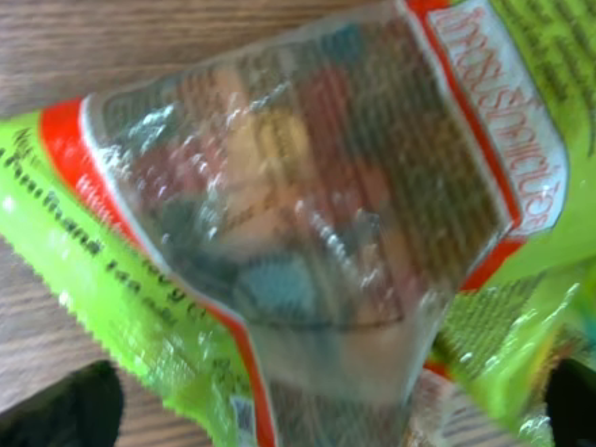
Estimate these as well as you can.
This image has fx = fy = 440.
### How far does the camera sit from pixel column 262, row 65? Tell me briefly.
0.087 m, roughly.

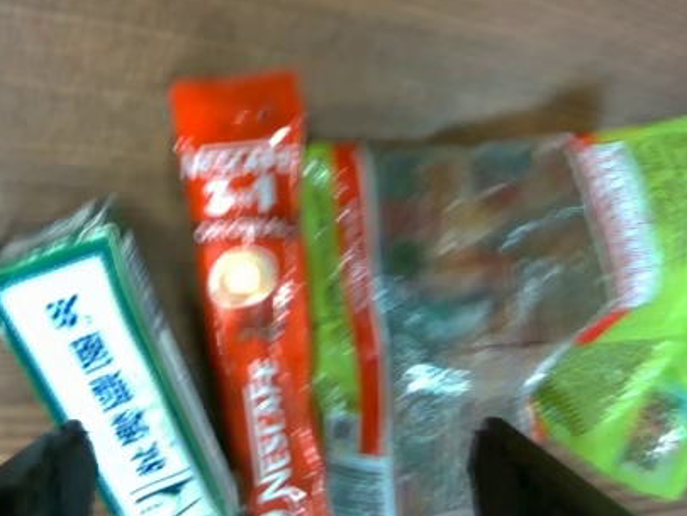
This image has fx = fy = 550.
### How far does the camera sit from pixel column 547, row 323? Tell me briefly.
0.160 m, roughly.

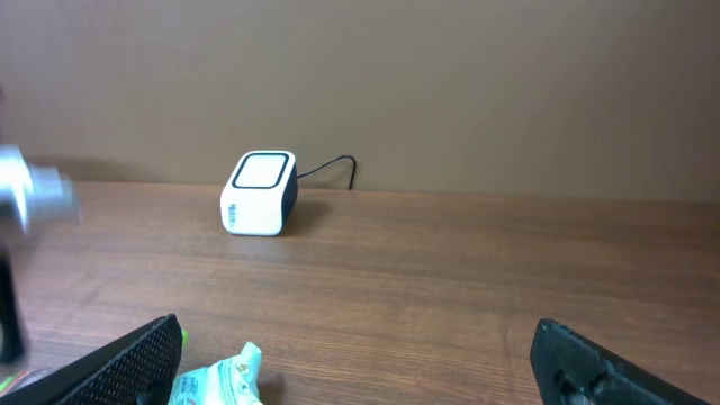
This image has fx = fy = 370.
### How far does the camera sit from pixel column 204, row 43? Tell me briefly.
0.585 m, roughly.

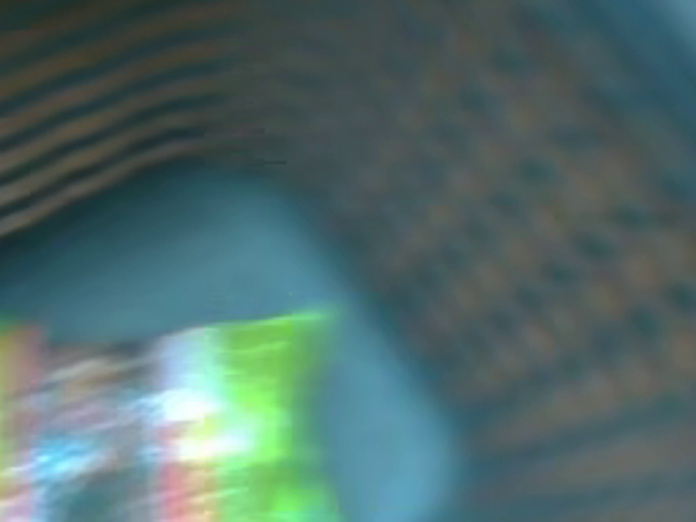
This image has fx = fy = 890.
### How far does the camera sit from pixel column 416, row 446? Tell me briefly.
0.441 m, roughly.

